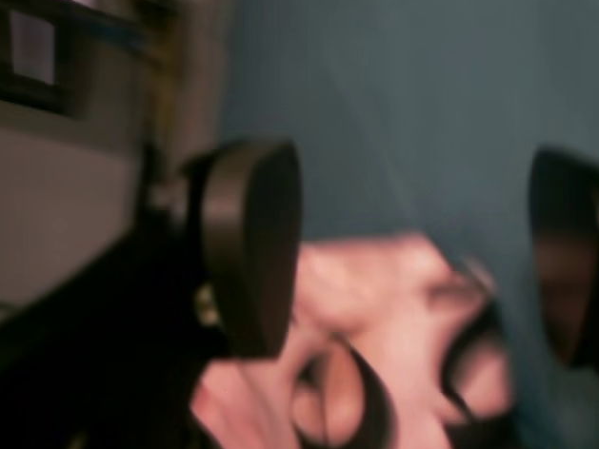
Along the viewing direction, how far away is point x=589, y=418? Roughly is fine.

Depth: 0.16 m.

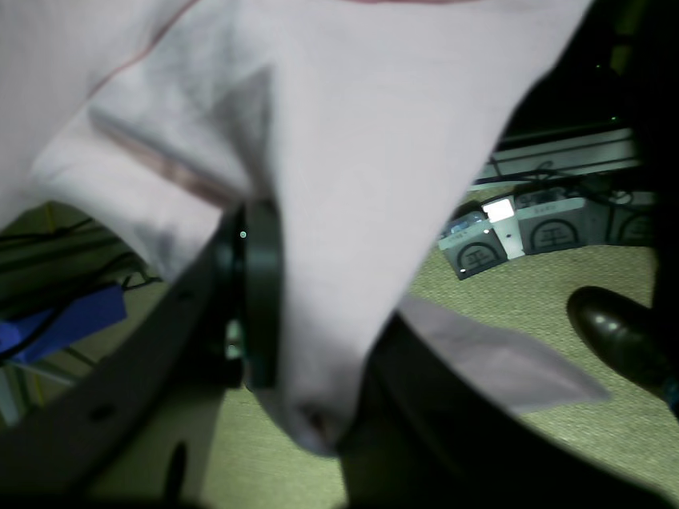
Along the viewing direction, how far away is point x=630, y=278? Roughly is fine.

Depth: 0.81 m.

